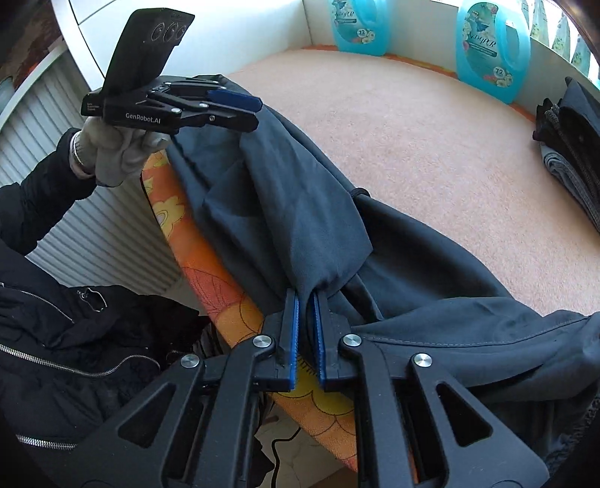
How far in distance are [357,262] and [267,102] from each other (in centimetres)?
30.3

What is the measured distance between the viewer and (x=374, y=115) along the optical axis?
252mm

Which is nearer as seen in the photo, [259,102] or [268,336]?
[268,336]

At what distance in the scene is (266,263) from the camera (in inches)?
5.99

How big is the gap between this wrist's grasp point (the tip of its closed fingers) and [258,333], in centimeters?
4.3

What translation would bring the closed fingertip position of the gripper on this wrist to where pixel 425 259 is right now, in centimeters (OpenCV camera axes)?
(7.7, -2.3, 0.1)

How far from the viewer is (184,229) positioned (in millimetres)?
205

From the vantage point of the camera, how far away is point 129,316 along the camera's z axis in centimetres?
26.3

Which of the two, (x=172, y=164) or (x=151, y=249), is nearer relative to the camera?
(x=172, y=164)

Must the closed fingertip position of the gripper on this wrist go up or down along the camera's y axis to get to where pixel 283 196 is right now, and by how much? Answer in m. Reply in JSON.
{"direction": "up", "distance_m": 0.062}

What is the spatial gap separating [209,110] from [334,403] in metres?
0.224

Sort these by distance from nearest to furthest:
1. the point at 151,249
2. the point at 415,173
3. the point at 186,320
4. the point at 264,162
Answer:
the point at 264,162 → the point at 415,173 → the point at 186,320 → the point at 151,249

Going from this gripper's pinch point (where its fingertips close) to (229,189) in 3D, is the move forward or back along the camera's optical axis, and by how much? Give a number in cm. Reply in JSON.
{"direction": "forward", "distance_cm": 6.2}

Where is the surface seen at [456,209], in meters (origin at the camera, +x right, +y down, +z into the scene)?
(0.133, -0.023, 0.164)

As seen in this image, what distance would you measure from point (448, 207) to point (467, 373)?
5.20 inches

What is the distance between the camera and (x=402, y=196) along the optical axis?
18.0cm

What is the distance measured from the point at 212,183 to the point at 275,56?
1.816 feet

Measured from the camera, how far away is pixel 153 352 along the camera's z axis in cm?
25.4

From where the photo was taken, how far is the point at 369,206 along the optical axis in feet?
0.499

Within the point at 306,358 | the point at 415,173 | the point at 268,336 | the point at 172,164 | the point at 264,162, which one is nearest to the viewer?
the point at 268,336

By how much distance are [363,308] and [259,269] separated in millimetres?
72

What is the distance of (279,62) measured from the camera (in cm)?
46.1

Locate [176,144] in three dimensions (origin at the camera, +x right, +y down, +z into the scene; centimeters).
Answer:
(-17.6, -13.2, 27.5)

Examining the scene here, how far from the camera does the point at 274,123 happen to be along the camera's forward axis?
19.8cm

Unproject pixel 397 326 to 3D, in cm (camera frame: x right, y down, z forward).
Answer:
(5.3, 4.9, 11.3)

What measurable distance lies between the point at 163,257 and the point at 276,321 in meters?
0.944

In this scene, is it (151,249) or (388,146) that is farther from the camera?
(151,249)
